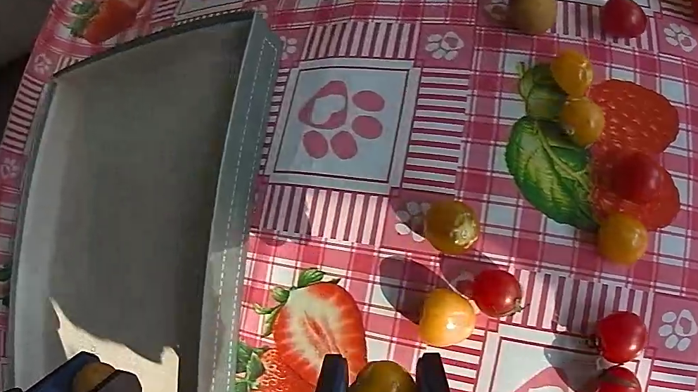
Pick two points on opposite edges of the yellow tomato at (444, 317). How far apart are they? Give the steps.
Actual span: about 2.3 cm
Endpoints: (421, 313), (474, 324)
Span in pixels = sqrt((474 - 421)^2 + (324 - 313)^2) = 54 px
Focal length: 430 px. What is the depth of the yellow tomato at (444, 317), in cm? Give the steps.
Distance from the camera = focal length * actual span / span in pixels = 430 * 2.3 / 54 = 18.3 cm
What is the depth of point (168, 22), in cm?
27.2
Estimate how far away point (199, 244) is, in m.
0.230
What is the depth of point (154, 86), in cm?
25.8
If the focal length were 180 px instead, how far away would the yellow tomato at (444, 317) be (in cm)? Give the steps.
Distance from the camera = focal length * actual span / span in pixels = 180 * 2.3 / 54 = 7.7 cm
